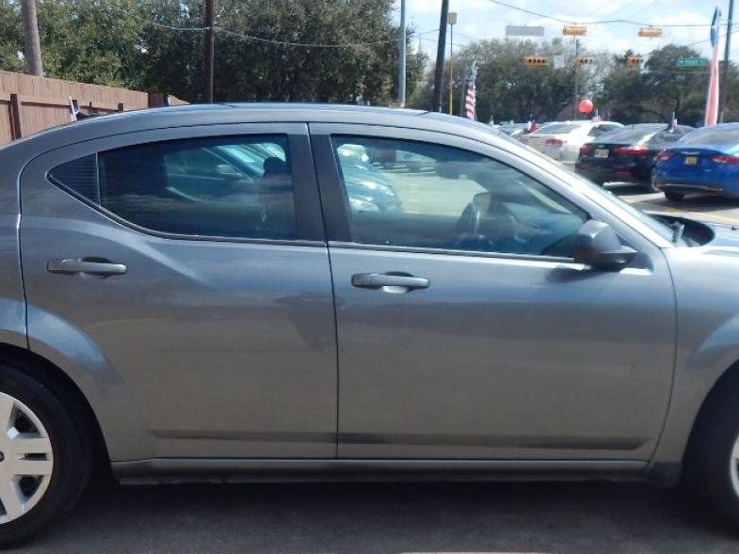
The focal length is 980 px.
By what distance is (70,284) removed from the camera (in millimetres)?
3555

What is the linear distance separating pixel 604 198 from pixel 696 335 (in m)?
0.64

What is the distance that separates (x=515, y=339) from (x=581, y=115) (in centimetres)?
5616

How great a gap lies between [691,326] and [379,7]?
4479 centimetres

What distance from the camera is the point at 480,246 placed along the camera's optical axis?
12.3 ft

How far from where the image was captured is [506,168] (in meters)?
3.81

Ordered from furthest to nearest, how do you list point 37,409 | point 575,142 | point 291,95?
point 291,95 > point 575,142 > point 37,409

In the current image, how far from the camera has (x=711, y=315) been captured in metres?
3.65

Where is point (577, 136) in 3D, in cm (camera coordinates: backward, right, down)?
(-2476, 515, -345)

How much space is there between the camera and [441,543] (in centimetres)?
374

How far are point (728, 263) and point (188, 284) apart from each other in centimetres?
203

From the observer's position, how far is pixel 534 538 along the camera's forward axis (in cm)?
381

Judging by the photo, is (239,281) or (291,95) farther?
(291,95)

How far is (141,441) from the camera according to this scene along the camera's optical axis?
364cm

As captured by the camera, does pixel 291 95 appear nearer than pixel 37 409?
No

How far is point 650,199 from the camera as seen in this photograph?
66.1 ft

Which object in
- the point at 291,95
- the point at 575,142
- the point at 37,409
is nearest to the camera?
the point at 37,409

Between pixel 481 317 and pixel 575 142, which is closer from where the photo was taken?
pixel 481 317

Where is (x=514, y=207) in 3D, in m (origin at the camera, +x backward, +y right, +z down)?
(-3.80, 0.56, -0.26)

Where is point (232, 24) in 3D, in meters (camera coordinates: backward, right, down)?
(-43.87, -6.03, -10.98)

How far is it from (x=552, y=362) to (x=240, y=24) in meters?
42.4

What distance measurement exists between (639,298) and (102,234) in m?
2.00

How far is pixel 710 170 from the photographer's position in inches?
686
